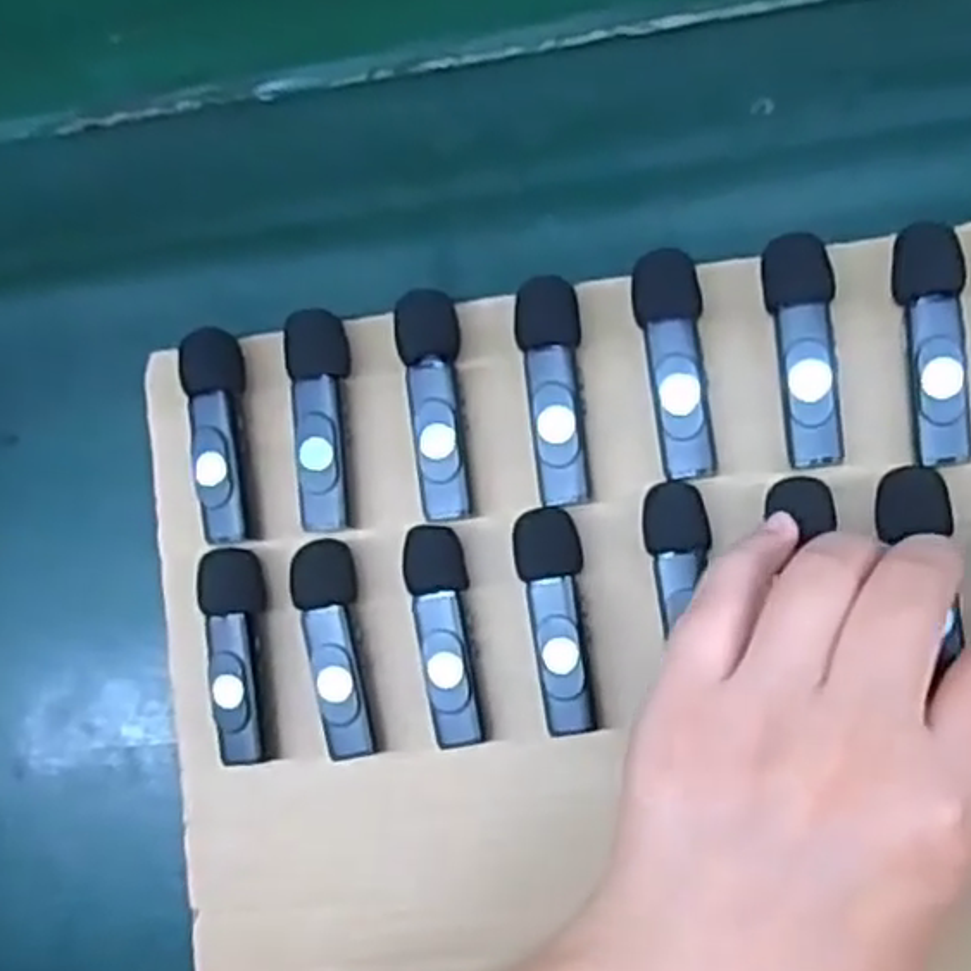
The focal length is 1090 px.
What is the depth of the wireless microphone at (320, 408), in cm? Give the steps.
Opposite edges: (316, 309), (316, 532)
Real size across the line of sight ≈ 6.8 cm
Size in pixels = 532 − 309 = 223 px
Depth = focal length × real size ÷ size in pixels = 1090 × 6.8 ÷ 223 = 33.2 cm
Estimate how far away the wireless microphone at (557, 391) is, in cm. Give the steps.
Opposite edges: (541, 276), (564, 507)
Real size across the line of sight ≈ 6.8 cm
Size in pixels = √((564 − 541)² + (507 − 276)²) = 232 px
Depth = focal length × real size ÷ size in pixels = 1090 × 6.8 ÷ 232 = 31.9 cm
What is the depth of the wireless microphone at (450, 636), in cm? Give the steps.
Opposite edges: (424, 524), (467, 746)
Real size across the line of sight ≈ 6.7 cm
Size in pixels = √((467 − 424)² + (746 − 524)²) = 226 px
Depth = focal length × real size ÷ size in pixels = 1090 × 6.7 ÷ 226 = 32.3 cm
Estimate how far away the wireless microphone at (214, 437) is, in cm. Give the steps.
Opposite edges: (211, 328), (216, 546)
Real size across the line of sight ≈ 6.7 cm
Size in pixels = √((216 − 211)² + (546 − 328)²) = 218 px
Depth = focal length × real size ÷ size in pixels = 1090 × 6.7 ÷ 218 = 33.5 cm
